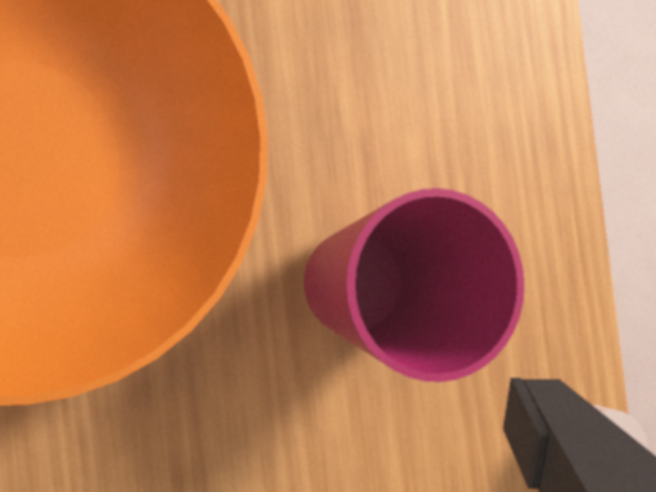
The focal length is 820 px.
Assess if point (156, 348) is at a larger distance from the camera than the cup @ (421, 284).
No.

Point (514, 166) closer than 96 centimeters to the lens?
Yes.

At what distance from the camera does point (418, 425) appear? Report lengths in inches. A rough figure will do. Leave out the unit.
15

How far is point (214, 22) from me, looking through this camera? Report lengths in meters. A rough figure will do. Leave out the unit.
0.32

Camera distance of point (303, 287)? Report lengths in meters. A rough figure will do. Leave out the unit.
0.37

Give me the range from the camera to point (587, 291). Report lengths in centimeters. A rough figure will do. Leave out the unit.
42

